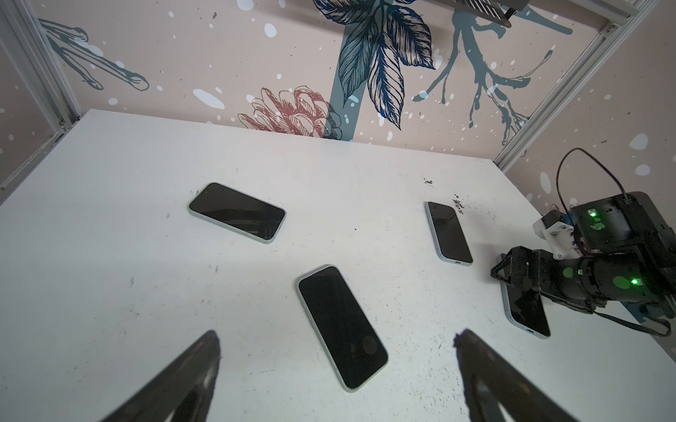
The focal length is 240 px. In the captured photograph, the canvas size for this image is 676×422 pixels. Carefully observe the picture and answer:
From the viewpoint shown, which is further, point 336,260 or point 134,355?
point 336,260

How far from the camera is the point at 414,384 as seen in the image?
1.023 ft

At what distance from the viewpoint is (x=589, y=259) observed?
0.343m

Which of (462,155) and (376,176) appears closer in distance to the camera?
(376,176)

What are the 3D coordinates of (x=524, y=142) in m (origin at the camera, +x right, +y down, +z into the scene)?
(0.621, -0.197, 0.782)

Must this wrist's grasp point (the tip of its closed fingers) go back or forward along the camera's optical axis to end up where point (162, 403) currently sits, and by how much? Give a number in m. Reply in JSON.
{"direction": "back", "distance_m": 0.030}

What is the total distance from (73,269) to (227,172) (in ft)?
0.824

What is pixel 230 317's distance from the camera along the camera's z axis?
0.309 m

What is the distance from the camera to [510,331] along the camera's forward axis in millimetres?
402

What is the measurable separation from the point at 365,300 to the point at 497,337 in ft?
0.750

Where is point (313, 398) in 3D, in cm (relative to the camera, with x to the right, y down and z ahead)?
(-2.6, 20.9, 27.6)

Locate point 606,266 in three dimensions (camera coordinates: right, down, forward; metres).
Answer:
(0.360, 0.075, 0.316)

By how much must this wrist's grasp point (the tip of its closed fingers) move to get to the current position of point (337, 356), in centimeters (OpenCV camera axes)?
(0.1, 12.8, 20.6)

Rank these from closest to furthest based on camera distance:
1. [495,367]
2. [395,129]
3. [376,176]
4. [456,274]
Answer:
[495,367] < [456,274] < [376,176] < [395,129]

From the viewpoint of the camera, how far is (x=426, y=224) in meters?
0.525

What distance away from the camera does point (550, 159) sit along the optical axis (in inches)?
28.29

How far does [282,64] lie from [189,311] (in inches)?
18.92

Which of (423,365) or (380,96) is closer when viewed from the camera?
(423,365)

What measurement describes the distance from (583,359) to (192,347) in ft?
1.978

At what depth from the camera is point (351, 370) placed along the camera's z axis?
0.295 m

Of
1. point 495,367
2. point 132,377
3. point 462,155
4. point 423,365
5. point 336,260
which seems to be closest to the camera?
point 495,367

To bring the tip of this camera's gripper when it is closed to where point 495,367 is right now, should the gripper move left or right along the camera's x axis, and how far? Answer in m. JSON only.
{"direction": "right", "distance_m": 0.049}

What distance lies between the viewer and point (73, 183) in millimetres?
375

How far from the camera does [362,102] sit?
0.621 meters

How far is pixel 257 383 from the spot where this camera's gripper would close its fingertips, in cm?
24.2

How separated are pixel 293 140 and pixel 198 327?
432 millimetres

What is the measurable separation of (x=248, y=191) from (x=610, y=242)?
1.784ft
